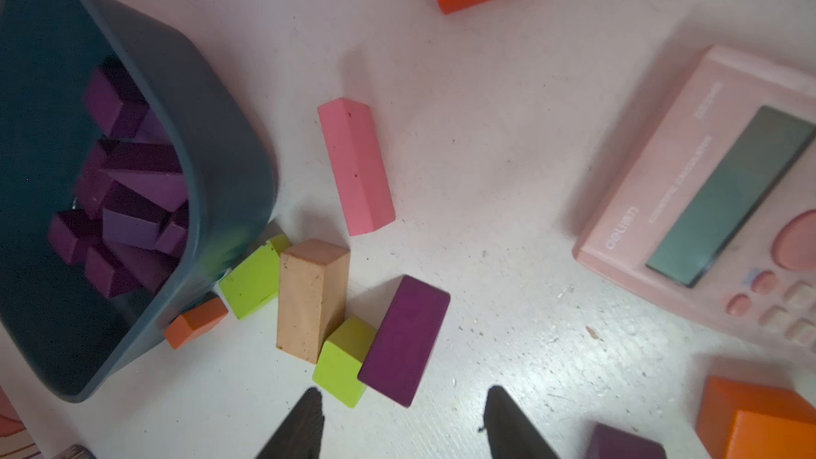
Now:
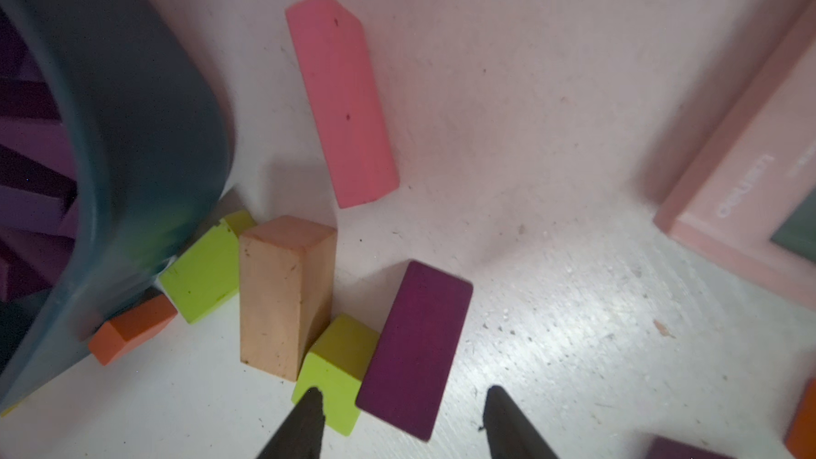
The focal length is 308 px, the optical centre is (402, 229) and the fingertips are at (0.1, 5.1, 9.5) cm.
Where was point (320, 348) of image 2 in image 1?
[334, 338]
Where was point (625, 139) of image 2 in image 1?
[553, 189]
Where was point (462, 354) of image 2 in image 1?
[443, 350]
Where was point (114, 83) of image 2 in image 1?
[212, 156]
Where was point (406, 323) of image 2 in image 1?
[396, 321]
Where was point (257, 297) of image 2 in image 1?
[291, 298]
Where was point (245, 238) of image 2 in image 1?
[285, 255]
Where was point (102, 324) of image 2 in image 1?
[177, 317]
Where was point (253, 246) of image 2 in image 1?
[289, 261]
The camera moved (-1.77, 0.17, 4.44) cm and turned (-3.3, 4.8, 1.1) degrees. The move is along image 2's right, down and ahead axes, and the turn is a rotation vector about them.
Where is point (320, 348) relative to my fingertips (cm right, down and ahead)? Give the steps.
Same point in image 1: (334, 338)
Lens distortion: small
Without the rotation = (334, 338) rotated by (3.3, -4.8, -1.1) degrees = (310, 322)
Parallax in y = 322 - 348 = -26 px
Pixels from centre = 322 - 229 = 93 px
Depth = (focal length * move down - pixels from centre * move ahead) / parallax = (308 * 0.17 - 93 * 4.44) / (-26) = (52.36 - 412.92) / (-26) = -360.56 / (-26) = 13.9 cm
Right of the camera ~ -3.7 cm
Down from the camera ~ 5.0 cm
Offset = (right, down, depth) - fingertips = (-3.7, 5.0, 13.9) - (0.1, 5.1, 9.5) = (-3.8, -0.1, 4.4) cm
Between the fingers? no
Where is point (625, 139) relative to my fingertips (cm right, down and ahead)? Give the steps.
Same point in image 1: (553, 189)
Lens distortion: small
Without the rotation = (553, 189) rotated by (3.3, -4.8, -1.1) degrees = (522, 170)
Parallax in x = 522 - 625 = -103 px
Pixels from centre = 522 - 402 = 120 px
Depth = (focal length * move right - pixels from centre * move ahead) / parallax = (308 * (-1.77) - 120 * 4.44) / (-103) = (-545.16 - 532.8) / (-103) = -1077.96 / (-103) = 10.5 cm
Right of the camera ~ 7.6 cm
Down from the camera ~ -2.9 cm
Offset = (right, down, depth) - fingertips = (7.6, -2.9, 10.5) - (0.1, 5.1, 9.5) = (7.5, -8.0, 1.0) cm
Between the fingers? no
